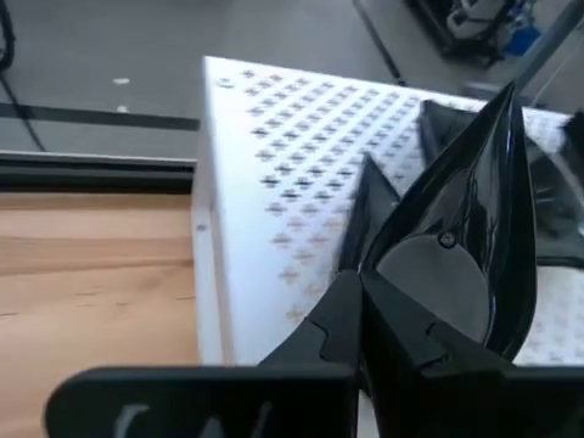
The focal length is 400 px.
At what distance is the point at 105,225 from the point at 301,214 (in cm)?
19.3

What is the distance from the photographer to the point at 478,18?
261.4 centimetres

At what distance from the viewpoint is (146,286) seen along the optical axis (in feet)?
0.927

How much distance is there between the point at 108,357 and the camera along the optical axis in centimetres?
24.8

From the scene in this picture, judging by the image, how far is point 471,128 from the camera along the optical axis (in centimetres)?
12.0

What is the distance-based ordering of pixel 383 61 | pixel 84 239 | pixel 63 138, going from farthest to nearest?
pixel 383 61 → pixel 63 138 → pixel 84 239

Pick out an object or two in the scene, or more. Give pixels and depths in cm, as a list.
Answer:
- teardrop plate (361,212): 14.8 cm

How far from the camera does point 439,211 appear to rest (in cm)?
11.8

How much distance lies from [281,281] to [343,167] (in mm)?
76

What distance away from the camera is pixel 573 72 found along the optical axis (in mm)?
2813

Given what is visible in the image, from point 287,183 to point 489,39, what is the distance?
3.172 meters

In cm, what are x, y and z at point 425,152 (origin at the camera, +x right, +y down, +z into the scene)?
(7.3, -3.6, 21.1)

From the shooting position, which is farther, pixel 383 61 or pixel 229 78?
pixel 383 61

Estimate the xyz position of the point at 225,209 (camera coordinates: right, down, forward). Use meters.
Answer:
(-0.027, -0.004, 0.165)

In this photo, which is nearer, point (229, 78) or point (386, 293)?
point (386, 293)

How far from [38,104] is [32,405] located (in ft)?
5.099

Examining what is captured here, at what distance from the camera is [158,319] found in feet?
0.886

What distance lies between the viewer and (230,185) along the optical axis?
172mm
